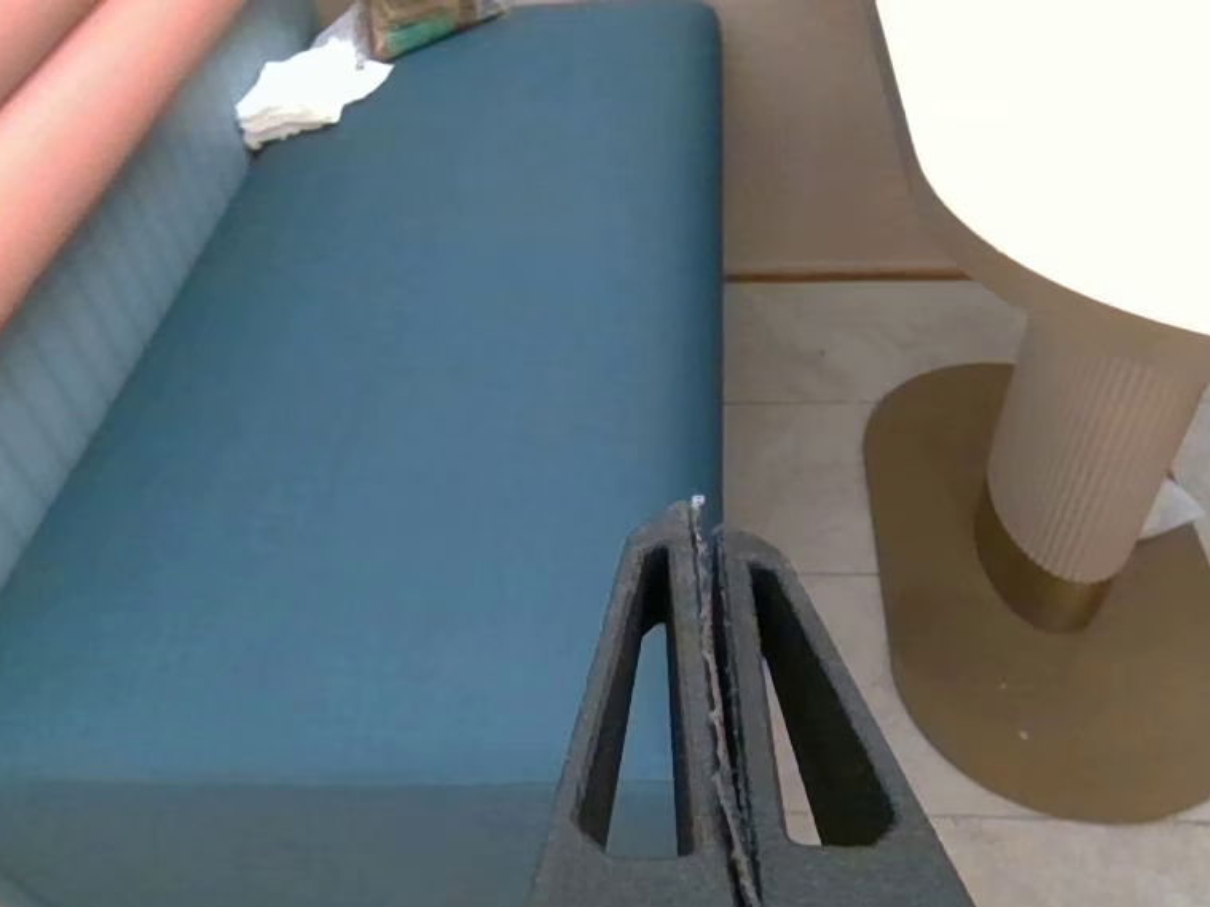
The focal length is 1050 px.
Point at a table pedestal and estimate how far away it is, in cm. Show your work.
Position in the image: (1070, 667)
Edges: (1018, 362), (1099, 819)
Span in pixels = sqrt((1099 - 1018)^2 + (819 - 362)^2) = 464 px
Real span: about 46.3 cm
Distance = focal length * real span / span in pixels = 1050 * 46.3 / 464 = 104.8 cm
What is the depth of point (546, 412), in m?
0.776
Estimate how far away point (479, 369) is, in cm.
81.1
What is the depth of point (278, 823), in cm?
62.6
